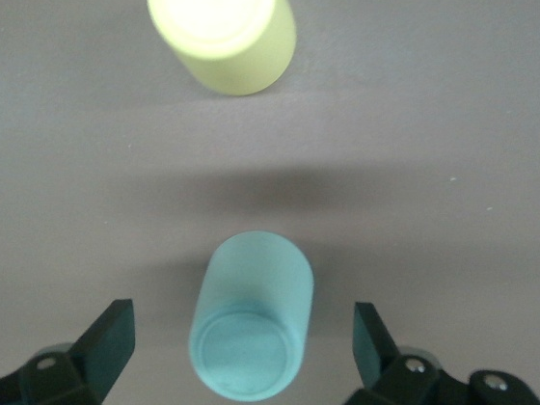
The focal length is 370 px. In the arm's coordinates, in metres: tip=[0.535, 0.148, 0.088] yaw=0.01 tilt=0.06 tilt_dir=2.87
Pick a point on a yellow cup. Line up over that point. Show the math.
Yellow cup: at (220, 14)
Going straight down, the gripper lands at: (251, 294)
Error right in the picture ≈ -0.010 m
Error up in the picture ≈ 0.128 m
Picture right, in the arm's axes = (cos(yaw), sin(yaw)) = (cos(0.01), sin(0.01)) = (1.000, 0.010)
Picture up, in the arm's axes = (-sin(yaw), cos(yaw)) = (-0.010, 1.000)
Move = error right · picture right + error up · picture up = -0.010 · (1.000, 0.010) + 0.128 · (-0.010, 1.000) = (-0.011, 0.128) m
New position = tip + move = (0.535, 0.148) + (-0.011, 0.128) = (0.524, 0.276) m
Distance to move = √((-0.011)² + 0.128²) = 0.128 m
Lined up before moving (within 0.02 m)? 0.128 ≥ 0.02, so no
